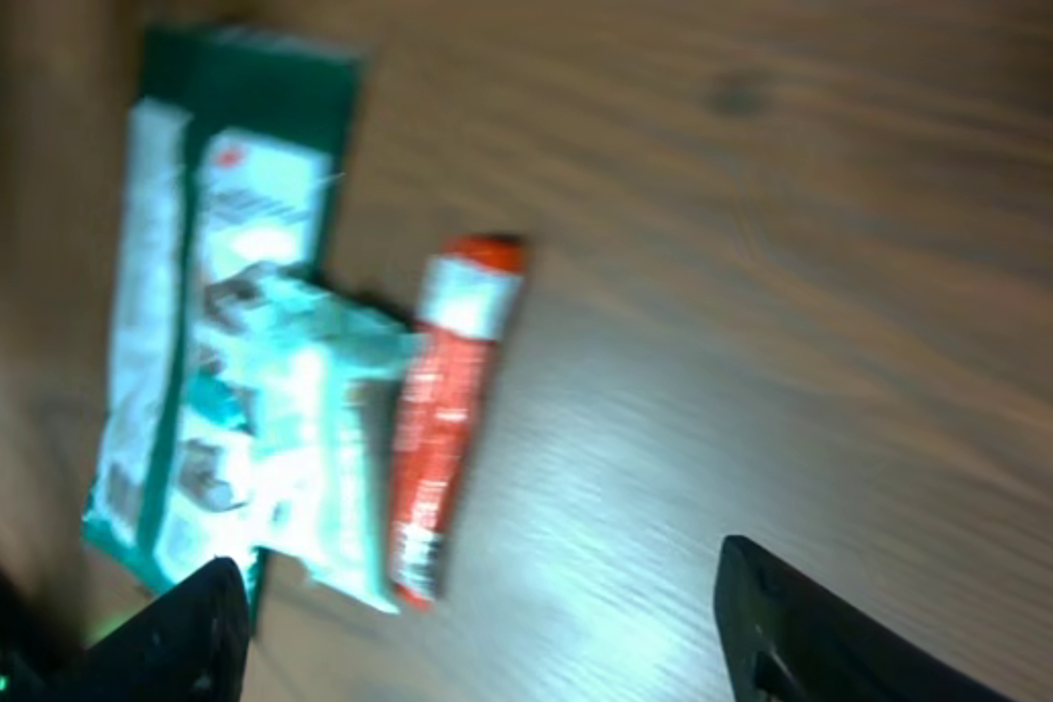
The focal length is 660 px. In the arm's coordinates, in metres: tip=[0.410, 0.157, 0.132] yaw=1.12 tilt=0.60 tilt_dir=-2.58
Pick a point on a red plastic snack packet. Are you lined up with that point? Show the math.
Red plastic snack packet: pixel (477, 271)
Spot straight below the gripper: (685, 422)
Gap right in the picture ≈ -0.074 m
Gap up in the picture ≈ 0.051 m
Picture right, in the arm's axes = (cos(yaw), sin(yaw)) = (cos(1.12), sin(1.12)) = (0.436, 0.900)
Picture up, in the arm's axes = (-sin(yaw), cos(yaw)) = (-0.900, 0.436)
Move = gap right × picture right + gap up × picture up = -0.074 × (0.436, 0.900) + 0.051 × (-0.900, 0.436) = (-0.078, -0.044) m
New position = tip + move = (0.410, 0.157) + (-0.078, -0.044) = (0.332, 0.113) m
Length of the move = √((-0.078)² + (-0.044)²) = 0.090 m
Lined up (within 0.02 m)? 0.090 ≥ 0.02, so no
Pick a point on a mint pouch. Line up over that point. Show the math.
Mint pouch: pixel (241, 112)
Spot straight below the gripper: (685, 422)
Gap right in the picture ≈ -0.192 m
Gap up in the picture ≈ 0.119 m
Picture right, in the arm's axes = (cos(yaw), sin(yaw)) = (cos(1.12), sin(1.12)) = (0.436, 0.900)
Picture up, in the arm's axes = (-sin(yaw), cos(yaw)) = (-0.900, 0.436)
Move = gap right × picture right + gap up × picture up = -0.192 × (0.436, 0.900) + 0.119 × (-0.900, 0.436) = (-0.191, -0.121) m
New position = tip + move = (0.410, 0.157) + (-0.191, -0.121) = (0.219, 0.036) m
Length of the move = √((-0.191)² + (-0.121)²) = 0.226 m
Lined up already (within 0.02 m)? 0.226 ≥ 0.02, so no
